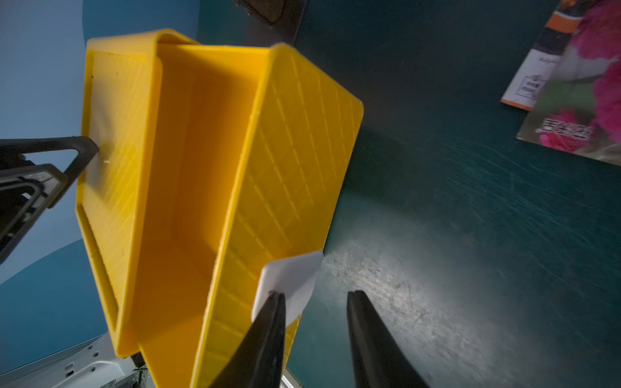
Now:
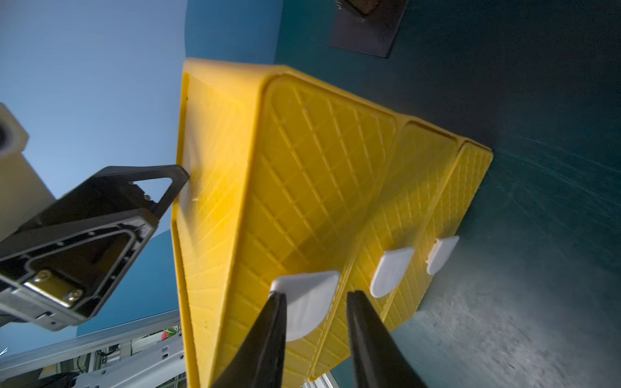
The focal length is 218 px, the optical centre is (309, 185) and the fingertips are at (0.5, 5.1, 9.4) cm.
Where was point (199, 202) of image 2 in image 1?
[111, 173]
